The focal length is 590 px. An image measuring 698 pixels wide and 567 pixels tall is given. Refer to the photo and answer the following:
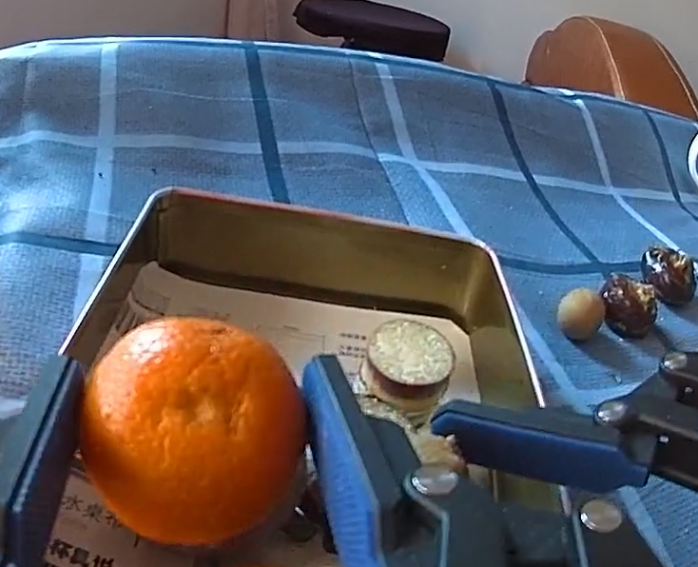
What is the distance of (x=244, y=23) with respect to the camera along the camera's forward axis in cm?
225.5

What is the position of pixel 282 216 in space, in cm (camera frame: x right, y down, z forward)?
(-2.8, -2.8, 24.4)

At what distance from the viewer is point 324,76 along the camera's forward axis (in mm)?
413

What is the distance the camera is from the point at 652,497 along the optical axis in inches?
8.32

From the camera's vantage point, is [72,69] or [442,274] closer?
[442,274]

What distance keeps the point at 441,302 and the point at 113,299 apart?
0.149 meters

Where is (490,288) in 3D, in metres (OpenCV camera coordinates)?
(0.060, 0.003, 0.243)

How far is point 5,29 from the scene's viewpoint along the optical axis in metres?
1.082

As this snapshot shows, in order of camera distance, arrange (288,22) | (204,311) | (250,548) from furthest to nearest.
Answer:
1. (288,22)
2. (204,311)
3. (250,548)

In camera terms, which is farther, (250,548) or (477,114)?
(477,114)

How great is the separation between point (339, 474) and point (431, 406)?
0.123 m

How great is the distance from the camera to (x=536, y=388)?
0.599 ft

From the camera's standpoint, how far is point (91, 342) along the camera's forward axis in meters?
0.179

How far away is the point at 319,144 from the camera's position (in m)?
0.376

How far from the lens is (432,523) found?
3.14 inches

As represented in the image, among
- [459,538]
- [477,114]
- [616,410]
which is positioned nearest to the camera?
[459,538]

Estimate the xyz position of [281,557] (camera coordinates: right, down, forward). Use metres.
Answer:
(-0.016, 0.084, 0.164)

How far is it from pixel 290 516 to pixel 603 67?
153.1 centimetres

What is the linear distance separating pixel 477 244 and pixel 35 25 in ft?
4.551

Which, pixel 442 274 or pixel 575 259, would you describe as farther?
pixel 575 259

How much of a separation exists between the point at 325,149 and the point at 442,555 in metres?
0.327

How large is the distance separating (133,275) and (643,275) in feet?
1.053

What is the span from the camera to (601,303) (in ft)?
0.949
